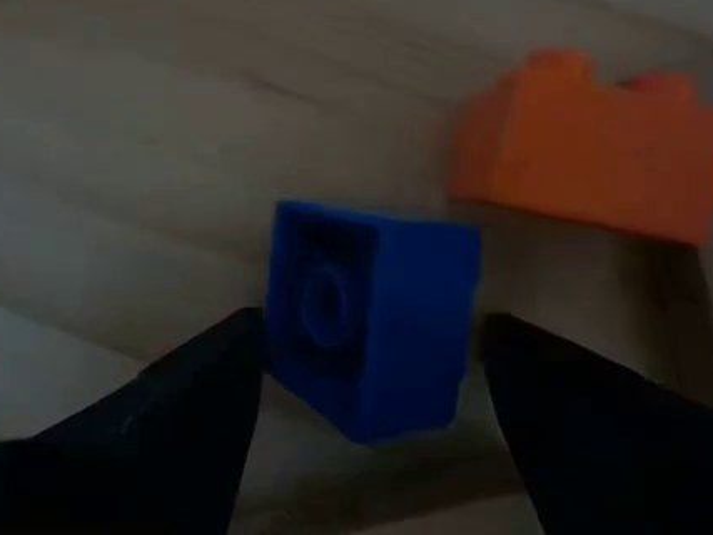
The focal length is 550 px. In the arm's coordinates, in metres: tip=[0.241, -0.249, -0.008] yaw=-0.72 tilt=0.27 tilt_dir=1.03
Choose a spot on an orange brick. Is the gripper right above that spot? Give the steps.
Orange brick: pixel (578, 149)
Going straight down, the gripper lands at: (381, 329)
Gap right in the image ~ 0.027 m
Gap up in the image ~ 0.034 m
Image right, in the arm's axes = (cos(yaw), sin(yaw)) = (cos(-0.72), sin(-0.72)) = (0.752, -0.659)
Image up, in the arm's axes = (-sin(yaw), cos(yaw)) = (0.659, 0.752)
Move = gap right * image right + gap up * image up = 0.027 * (0.752, -0.659) + 0.034 * (0.659, 0.752) = (0.043, 0.008) m
Goal = tip + move = (0.241, -0.249) + (0.043, 0.008) = (0.284, -0.241) m
Length of the move = sqrt(0.043**2 + 0.008**2) = 0.044 m
Lined up (within 0.02 m)? 0.044 >= 0.02, so no
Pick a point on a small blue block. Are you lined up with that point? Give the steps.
Small blue block: pixel (374, 275)
Going straight down, the gripper lands at: (381, 329)
Gap right in the image ~ -0.002 m
Gap up in the image ~ 0.016 m
Image right, in the arm's axes = (cos(yaw), sin(yaw)) = (cos(-0.72), sin(-0.72)) = (0.752, -0.659)
Image up, in the arm's axes = (-sin(yaw), cos(yaw)) = (0.659, 0.752)
Move = gap right * image right + gap up * image up = -0.002 * (0.752, -0.659) + 0.016 * (0.659, 0.752) = (0.009, 0.013) m
Goal = tip + move = (0.241, -0.249) + (0.009, 0.013) = (0.250, -0.236) m
Length of the move = sqrt(0.009**2 + 0.013**2) = 0.016 m
Lined up (within 0.02 m)? 0.016 < 0.02, so yes
